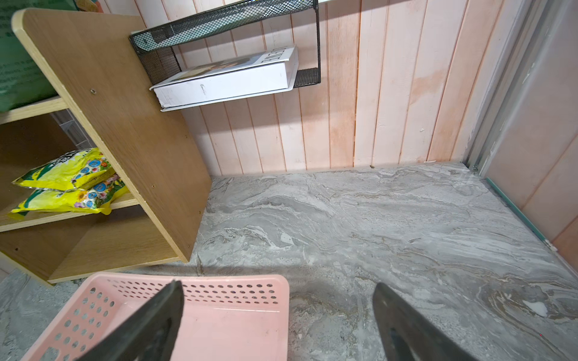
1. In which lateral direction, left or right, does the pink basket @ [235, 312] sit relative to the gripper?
Left.
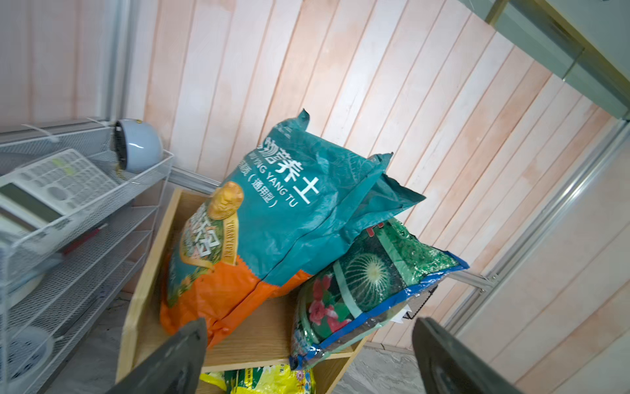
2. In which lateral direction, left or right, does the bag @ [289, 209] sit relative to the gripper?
Left.
